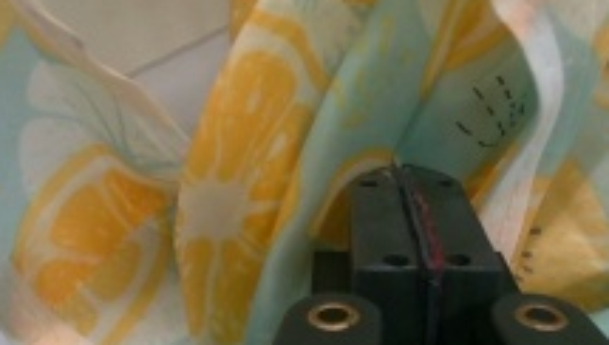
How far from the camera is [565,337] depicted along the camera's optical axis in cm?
6.0

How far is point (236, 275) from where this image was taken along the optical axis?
8.5 centimetres

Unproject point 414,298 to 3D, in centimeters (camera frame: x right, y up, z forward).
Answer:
(1.3, -1.5, 7.1)

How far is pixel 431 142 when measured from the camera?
90 millimetres

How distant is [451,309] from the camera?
0.070m

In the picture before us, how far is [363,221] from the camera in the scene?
0.079 metres

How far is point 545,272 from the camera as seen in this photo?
0.292 feet

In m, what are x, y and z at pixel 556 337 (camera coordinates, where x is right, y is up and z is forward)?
(0.025, -0.017, 0.060)

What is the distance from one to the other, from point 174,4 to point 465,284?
0.254ft

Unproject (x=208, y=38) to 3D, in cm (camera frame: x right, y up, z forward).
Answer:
(-2.0, 2.8, 13.1)

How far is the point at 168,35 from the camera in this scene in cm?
12.3

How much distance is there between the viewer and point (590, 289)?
87 millimetres

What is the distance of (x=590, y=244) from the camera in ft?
0.293

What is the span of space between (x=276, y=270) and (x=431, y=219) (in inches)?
0.88
